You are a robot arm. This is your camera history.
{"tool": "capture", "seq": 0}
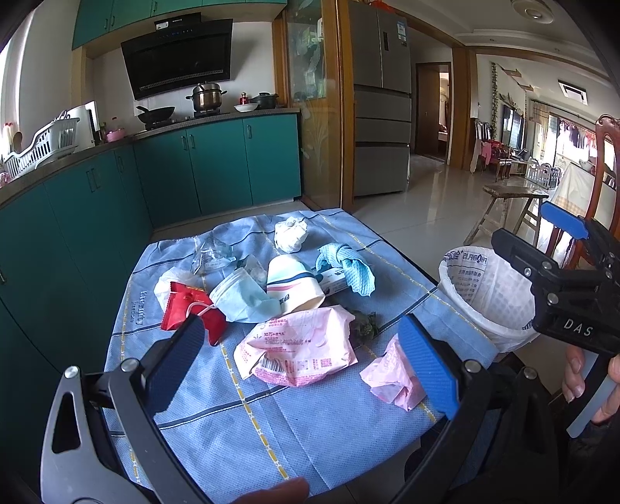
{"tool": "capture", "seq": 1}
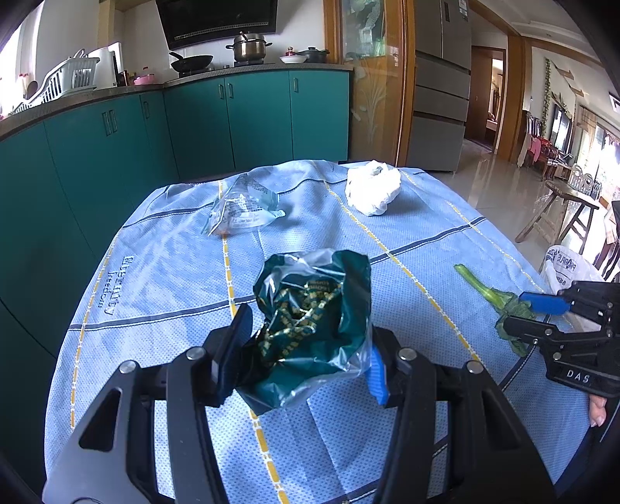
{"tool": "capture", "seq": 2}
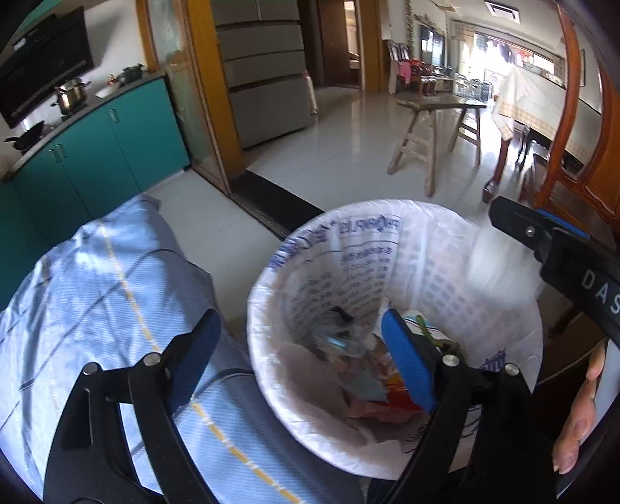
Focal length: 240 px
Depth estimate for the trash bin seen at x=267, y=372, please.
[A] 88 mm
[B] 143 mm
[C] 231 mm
[B] 143 mm
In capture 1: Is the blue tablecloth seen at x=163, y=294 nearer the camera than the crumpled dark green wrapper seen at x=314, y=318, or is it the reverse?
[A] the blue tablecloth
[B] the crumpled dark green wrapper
[B] the crumpled dark green wrapper
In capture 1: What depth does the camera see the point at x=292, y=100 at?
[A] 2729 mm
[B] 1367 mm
[B] 1367 mm
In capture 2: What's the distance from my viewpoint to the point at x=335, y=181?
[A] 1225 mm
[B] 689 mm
[A] 1225 mm
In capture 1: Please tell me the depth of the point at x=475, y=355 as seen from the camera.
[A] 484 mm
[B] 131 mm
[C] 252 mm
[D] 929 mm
[B] 131 mm
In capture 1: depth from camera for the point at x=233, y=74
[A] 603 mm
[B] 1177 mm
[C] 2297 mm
[B] 1177 mm
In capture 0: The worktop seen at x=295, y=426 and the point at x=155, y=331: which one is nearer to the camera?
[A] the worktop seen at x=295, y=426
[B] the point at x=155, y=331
[A] the worktop seen at x=295, y=426
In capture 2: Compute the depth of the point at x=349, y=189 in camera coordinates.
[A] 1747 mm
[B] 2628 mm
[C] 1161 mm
[C] 1161 mm
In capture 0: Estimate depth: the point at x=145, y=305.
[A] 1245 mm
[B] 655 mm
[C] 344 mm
[C] 344 mm
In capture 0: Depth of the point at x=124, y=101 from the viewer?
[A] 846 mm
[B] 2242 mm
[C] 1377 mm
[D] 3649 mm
[C] 1377 mm
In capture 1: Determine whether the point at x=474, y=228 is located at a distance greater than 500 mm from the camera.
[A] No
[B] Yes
[A] No
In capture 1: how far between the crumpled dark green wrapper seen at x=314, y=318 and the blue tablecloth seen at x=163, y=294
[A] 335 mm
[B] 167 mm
[B] 167 mm
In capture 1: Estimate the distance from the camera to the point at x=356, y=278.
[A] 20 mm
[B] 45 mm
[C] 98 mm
[C] 98 mm
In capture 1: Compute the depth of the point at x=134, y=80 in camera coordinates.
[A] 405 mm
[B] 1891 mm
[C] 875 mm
[C] 875 mm
